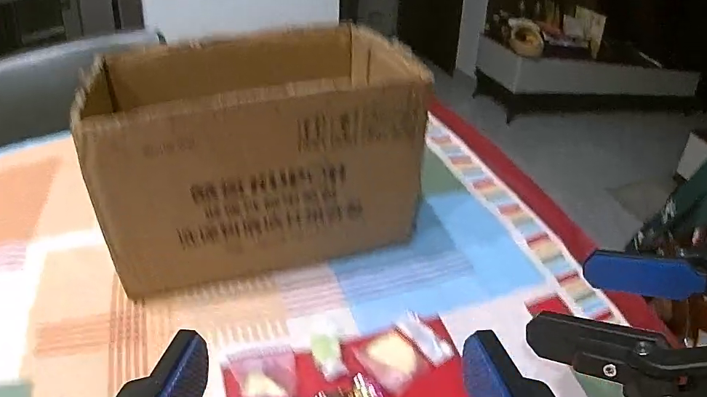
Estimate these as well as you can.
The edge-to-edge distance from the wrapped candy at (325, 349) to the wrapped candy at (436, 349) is 41 mm.
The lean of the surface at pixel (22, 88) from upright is 31°.
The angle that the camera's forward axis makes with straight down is 54°.
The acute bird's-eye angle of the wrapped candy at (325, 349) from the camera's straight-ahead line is 14°.
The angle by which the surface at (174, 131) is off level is 89°.
